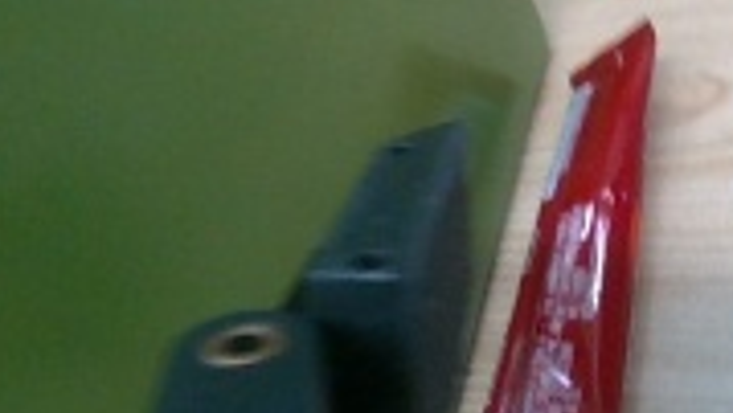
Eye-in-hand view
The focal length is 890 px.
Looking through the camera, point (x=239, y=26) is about 0.117 metres away.
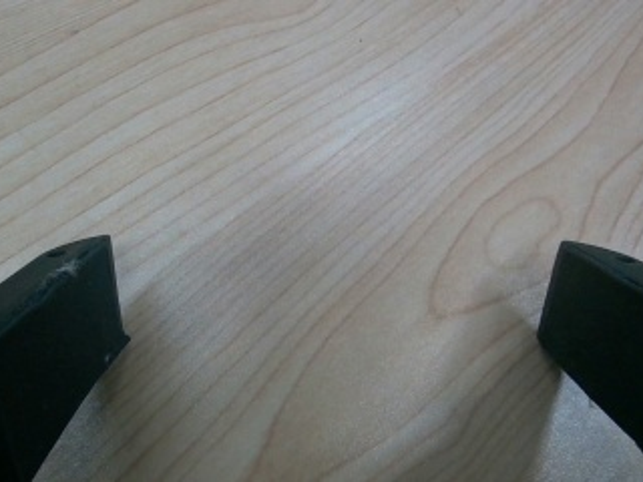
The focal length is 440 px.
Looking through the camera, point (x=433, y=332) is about 0.102 metres away.
